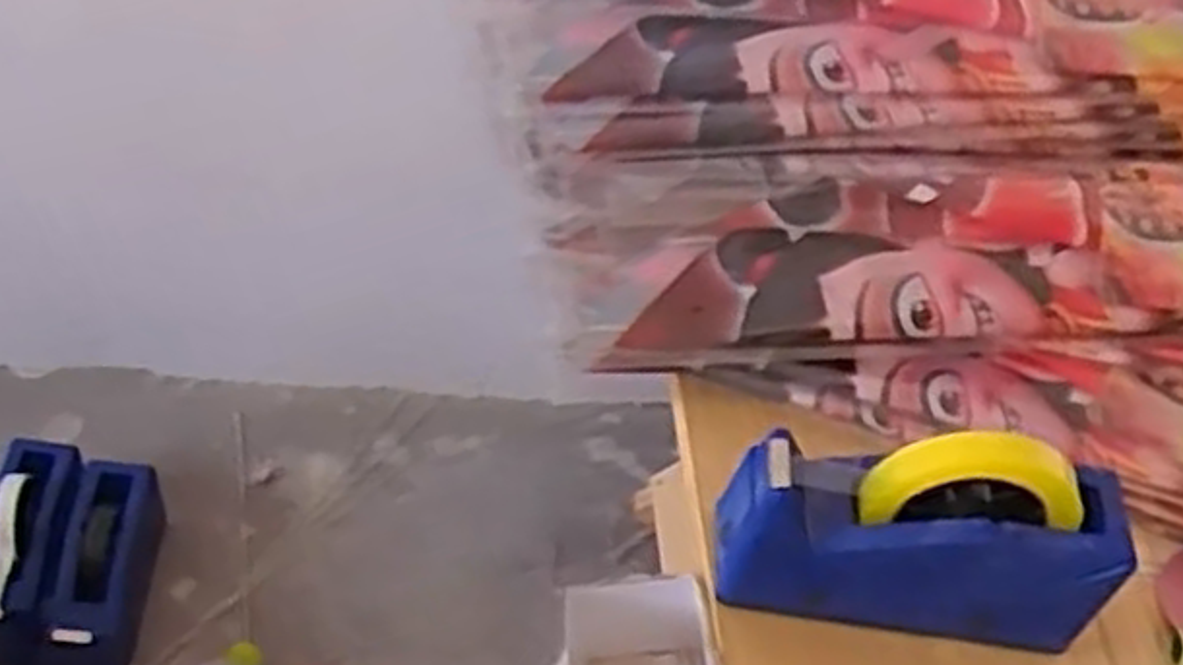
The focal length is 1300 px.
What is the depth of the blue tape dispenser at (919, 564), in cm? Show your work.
Edge pixels: (713, 516), (1135, 569)
Actual size: about 22.8 cm
Apparent size = sqrt((1135 - 713)^2 + (569 - 516)^2) = 425 px
Distance = focal length * actual size / apparent size = 1300 * 22.8 / 425 = 69.7 cm
